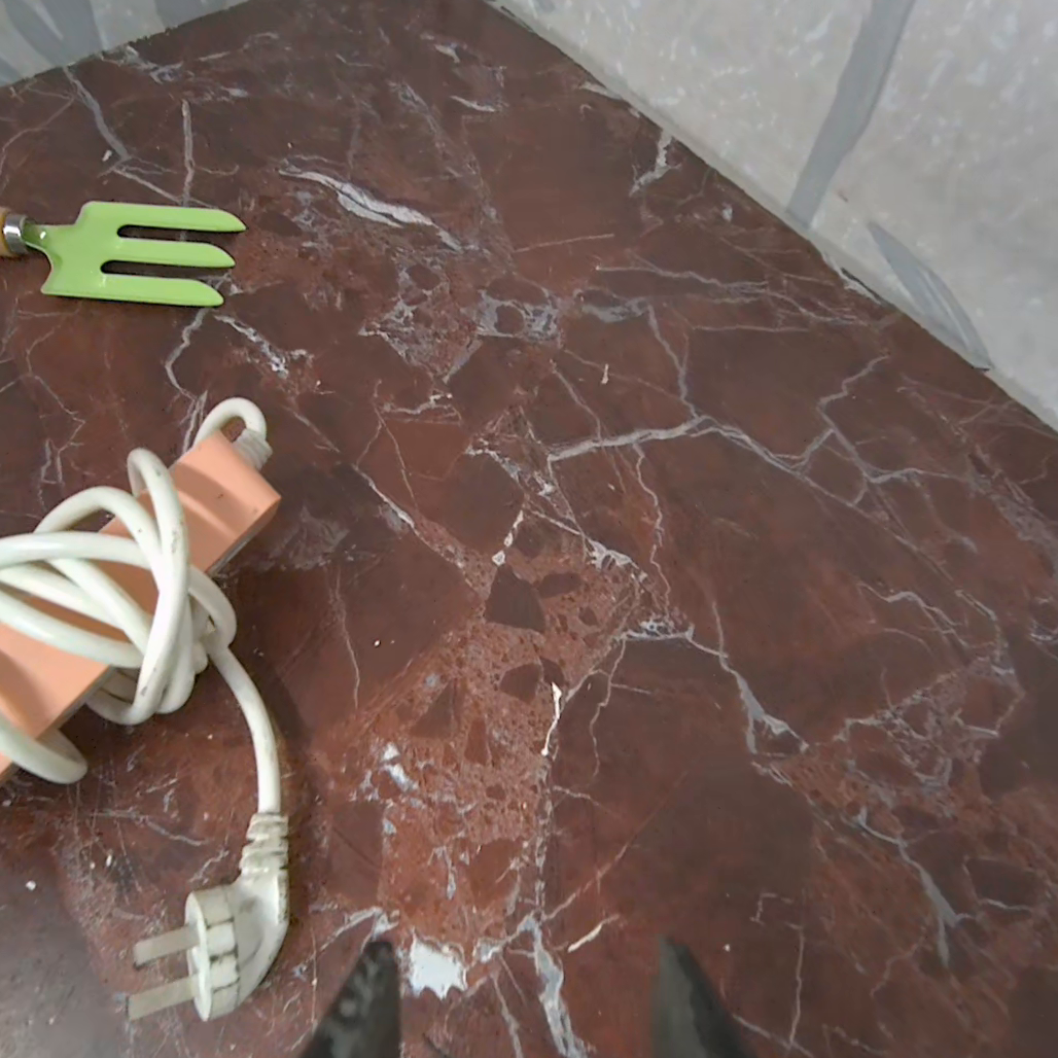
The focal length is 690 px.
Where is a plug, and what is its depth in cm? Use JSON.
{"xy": [238, 916], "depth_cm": 21.7}
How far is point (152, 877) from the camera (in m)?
0.244
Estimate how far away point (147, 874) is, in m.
0.244
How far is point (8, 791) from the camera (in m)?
0.254
